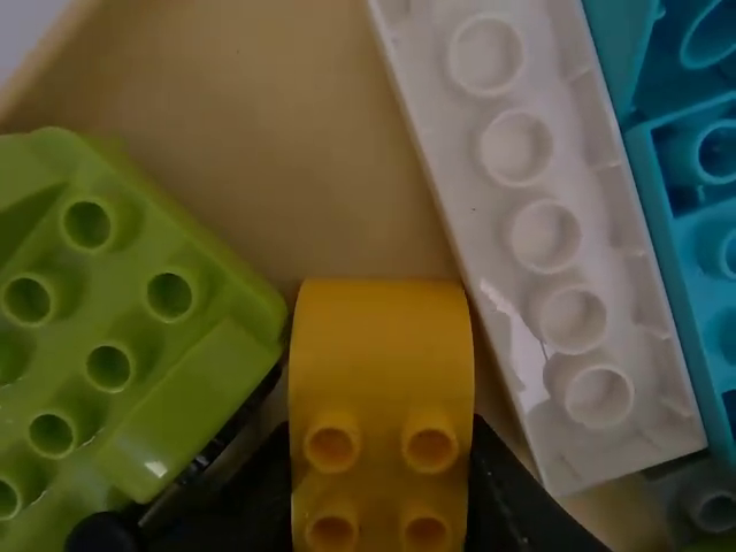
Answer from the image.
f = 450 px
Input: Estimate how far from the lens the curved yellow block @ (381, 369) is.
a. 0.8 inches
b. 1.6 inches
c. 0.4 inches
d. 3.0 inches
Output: d.
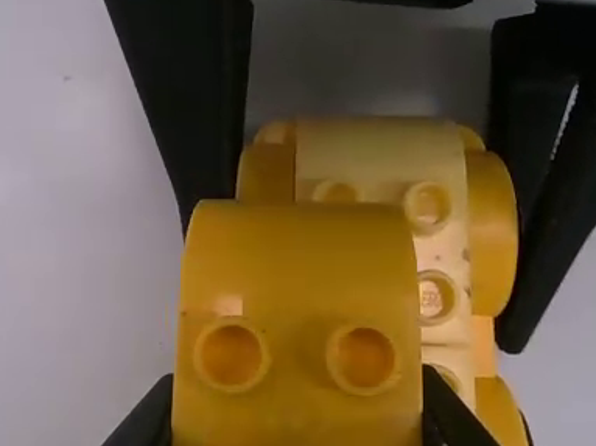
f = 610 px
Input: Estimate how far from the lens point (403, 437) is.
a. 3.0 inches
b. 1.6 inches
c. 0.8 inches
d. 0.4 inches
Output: a.
